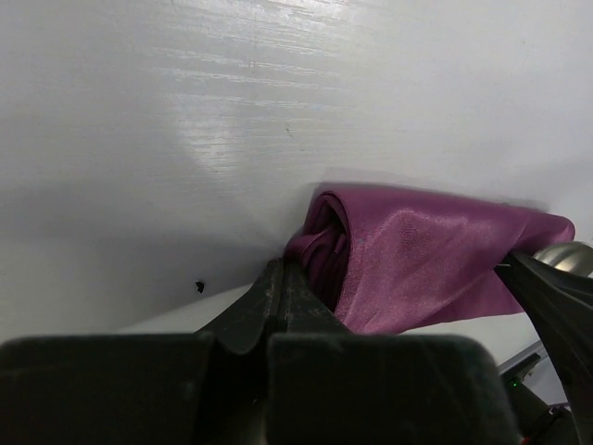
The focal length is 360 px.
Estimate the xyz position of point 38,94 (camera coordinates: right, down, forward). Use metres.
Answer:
(-0.057, -0.029, 0.078)

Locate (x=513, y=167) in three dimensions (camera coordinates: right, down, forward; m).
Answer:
(0.129, -0.036, 0.215)

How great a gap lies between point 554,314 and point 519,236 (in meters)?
0.048

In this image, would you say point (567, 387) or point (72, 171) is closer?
point (72, 171)

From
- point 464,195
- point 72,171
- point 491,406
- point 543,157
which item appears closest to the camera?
point 491,406

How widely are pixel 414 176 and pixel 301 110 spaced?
0.075 meters

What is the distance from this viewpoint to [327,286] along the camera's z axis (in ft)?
0.483

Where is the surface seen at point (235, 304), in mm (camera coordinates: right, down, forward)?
(-17, 21, 97)

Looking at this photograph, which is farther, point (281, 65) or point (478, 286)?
point (478, 286)

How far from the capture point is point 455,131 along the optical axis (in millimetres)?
165

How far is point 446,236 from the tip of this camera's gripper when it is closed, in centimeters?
8.1

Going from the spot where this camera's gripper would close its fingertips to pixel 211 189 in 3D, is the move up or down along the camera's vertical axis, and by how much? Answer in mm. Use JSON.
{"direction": "up", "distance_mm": 28}

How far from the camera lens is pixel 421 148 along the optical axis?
15.9cm

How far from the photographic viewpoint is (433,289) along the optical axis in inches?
7.47

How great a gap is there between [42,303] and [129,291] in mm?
23

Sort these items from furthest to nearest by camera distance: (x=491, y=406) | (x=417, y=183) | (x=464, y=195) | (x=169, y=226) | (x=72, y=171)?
(x=464, y=195)
(x=417, y=183)
(x=169, y=226)
(x=72, y=171)
(x=491, y=406)

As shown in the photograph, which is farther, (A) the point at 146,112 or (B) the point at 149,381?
(A) the point at 146,112

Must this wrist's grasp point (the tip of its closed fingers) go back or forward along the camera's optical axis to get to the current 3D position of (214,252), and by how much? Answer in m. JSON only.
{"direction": "back", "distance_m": 0.022}

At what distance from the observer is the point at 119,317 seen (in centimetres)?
12.0

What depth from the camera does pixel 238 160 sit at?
0.114 metres

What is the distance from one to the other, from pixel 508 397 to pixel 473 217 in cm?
50.7

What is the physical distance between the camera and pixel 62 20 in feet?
0.243

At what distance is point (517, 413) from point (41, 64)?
0.667 meters

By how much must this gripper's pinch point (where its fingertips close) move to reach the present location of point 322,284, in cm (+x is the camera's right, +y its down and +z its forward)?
(1.5, 0.7, -0.2)

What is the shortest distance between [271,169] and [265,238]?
0.094 ft

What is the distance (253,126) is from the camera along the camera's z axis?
0.110 metres

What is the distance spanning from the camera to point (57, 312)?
0.107 m
